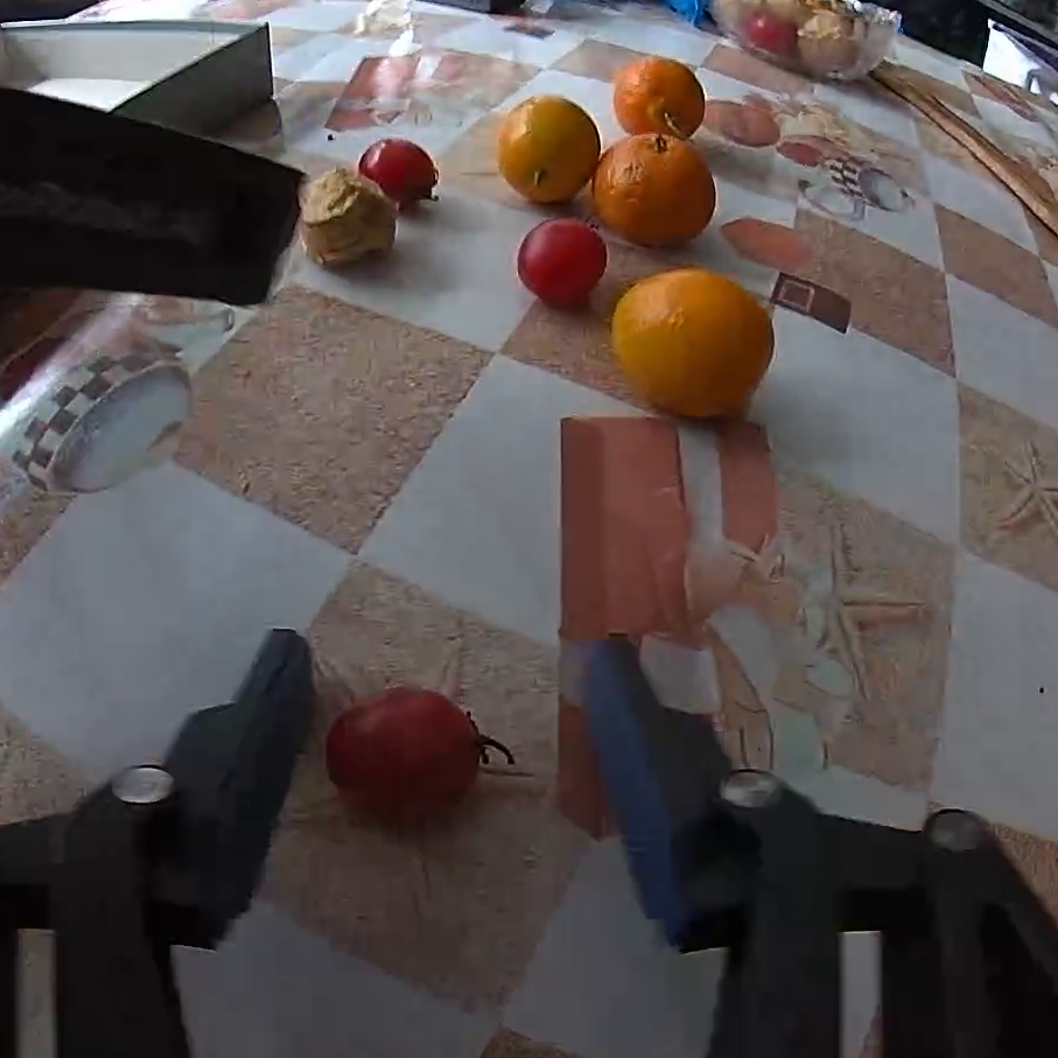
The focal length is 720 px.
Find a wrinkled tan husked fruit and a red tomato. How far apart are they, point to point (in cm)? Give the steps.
Wrinkled tan husked fruit: at (347, 218), depth ≈ 18.2 cm
Red tomato: at (560, 256), depth ≈ 17.8 cm
Offset across the image ≈ 5.7 cm
Depth offset = 18.2 − 17.8 = 0.4 cm
Distance = √(offset across the image² + depth offset²) = √(5.7² + 0.4²) = 5.7 cm
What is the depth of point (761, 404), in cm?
16.9
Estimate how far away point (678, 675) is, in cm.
12.6
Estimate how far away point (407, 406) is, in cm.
16.6
